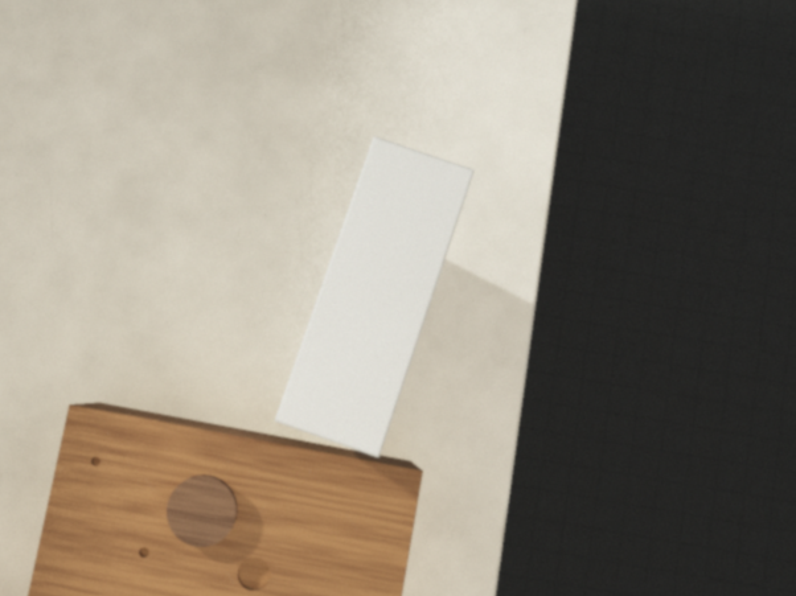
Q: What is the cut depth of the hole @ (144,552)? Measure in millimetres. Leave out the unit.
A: 6
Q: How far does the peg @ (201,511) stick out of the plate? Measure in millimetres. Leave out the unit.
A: 8
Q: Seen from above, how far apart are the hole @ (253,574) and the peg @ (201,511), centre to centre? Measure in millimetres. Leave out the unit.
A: 48
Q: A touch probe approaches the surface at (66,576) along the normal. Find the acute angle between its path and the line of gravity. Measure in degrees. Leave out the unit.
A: 0
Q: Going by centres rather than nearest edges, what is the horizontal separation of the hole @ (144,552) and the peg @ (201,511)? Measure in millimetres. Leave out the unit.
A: 42
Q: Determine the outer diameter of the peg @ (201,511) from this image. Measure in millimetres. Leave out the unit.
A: 40
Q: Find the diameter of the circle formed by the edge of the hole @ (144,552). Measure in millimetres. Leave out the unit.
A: 6
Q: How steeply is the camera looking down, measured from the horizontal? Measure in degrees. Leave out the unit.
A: 82
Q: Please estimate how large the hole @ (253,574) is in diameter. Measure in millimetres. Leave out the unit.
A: 19
